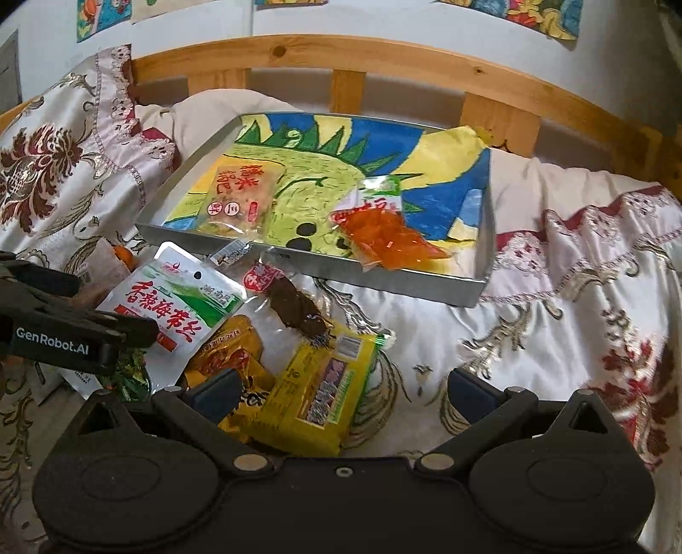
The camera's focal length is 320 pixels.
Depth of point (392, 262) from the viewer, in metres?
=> 0.225 m
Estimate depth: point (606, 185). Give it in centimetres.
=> 27.6 cm
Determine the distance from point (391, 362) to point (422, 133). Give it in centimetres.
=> 30.5 cm
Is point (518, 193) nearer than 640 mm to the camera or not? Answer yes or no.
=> yes
